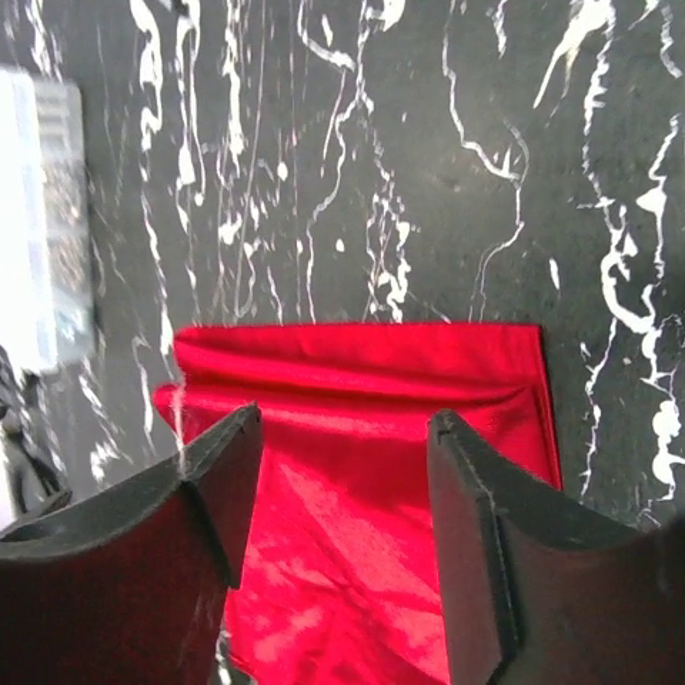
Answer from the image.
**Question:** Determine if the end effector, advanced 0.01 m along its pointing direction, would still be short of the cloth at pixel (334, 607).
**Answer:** yes

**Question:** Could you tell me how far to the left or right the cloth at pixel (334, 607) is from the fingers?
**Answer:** left by 12 mm

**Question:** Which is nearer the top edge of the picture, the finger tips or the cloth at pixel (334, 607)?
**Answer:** the finger tips

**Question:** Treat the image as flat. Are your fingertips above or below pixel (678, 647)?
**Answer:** above

